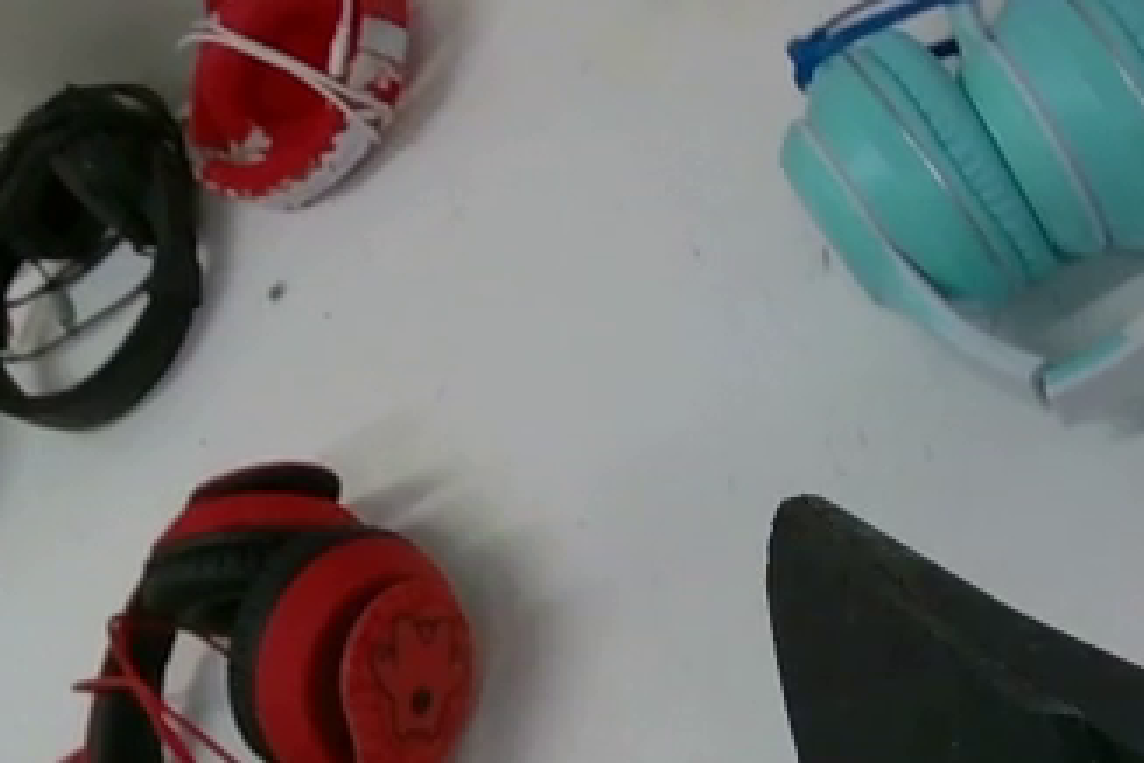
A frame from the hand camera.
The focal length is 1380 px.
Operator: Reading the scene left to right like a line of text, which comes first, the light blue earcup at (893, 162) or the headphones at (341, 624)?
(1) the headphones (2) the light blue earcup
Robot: 1
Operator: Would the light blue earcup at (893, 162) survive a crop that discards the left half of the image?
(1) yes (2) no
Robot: 1
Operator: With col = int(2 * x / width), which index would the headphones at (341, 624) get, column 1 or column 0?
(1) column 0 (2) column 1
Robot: 1
